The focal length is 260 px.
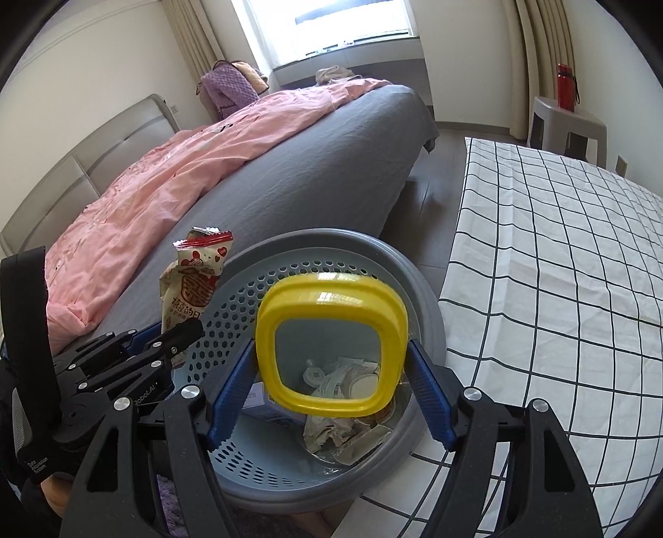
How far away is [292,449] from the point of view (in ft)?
1.04

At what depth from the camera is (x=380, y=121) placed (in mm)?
577

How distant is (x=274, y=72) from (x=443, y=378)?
9.102 feet

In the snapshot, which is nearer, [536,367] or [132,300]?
[536,367]

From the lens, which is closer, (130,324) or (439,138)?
(130,324)

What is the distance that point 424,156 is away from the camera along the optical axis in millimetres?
1324

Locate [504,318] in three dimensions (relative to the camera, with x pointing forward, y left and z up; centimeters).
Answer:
(16.3, -13.4, -3.3)

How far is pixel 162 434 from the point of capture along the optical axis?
0.06 m

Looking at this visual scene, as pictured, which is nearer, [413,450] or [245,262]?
[413,450]

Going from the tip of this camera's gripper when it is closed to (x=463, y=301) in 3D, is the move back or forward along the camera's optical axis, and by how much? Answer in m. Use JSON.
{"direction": "forward", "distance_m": 0.055}

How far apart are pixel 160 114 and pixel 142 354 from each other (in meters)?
2.48

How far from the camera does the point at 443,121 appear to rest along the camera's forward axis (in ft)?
4.96

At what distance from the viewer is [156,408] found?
6.5cm

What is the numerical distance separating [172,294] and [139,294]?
182 millimetres

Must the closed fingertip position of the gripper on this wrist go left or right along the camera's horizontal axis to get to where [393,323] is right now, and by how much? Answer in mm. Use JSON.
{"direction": "right", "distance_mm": 22}

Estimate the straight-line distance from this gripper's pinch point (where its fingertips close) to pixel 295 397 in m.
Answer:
0.03

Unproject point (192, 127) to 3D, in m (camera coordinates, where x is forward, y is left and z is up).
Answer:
(1.867, 1.349, 1.440)

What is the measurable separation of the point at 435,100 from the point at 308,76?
3.883 feet

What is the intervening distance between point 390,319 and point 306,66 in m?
2.53

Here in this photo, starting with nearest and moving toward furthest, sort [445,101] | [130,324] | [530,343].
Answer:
[530,343] → [130,324] → [445,101]

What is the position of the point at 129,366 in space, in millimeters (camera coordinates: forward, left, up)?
(104, 116, -51)

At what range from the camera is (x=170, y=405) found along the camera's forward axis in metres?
0.06

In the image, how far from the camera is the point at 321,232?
26.3cm

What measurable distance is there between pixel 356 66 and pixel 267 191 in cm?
208.1

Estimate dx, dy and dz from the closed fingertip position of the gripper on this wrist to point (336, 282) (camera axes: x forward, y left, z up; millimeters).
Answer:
(-29, 0, 34)

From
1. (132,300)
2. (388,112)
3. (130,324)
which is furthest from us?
(388,112)

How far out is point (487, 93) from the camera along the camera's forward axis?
3.773ft
